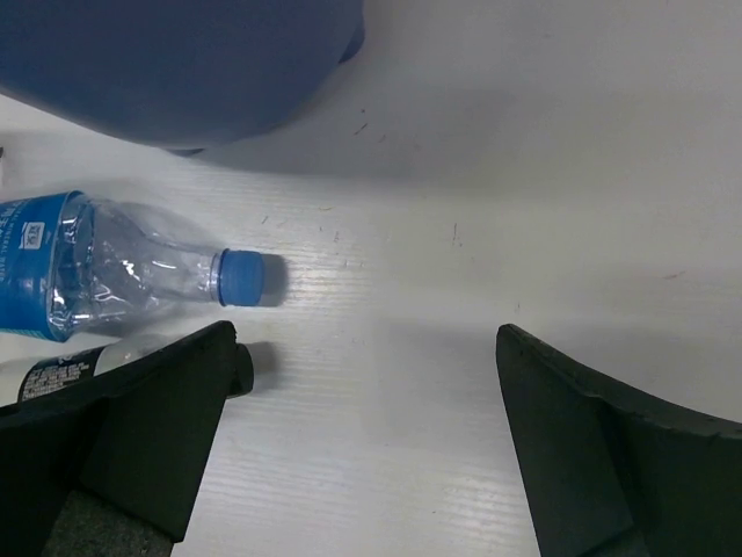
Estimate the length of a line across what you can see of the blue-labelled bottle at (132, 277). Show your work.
Actual span ≈ 7.9 cm
Edge pixels: (132, 203), (132, 326)
Span in pixels = 326 - 203 = 123 px
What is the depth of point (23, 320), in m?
0.244
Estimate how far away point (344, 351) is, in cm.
27.1
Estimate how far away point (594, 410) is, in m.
0.081
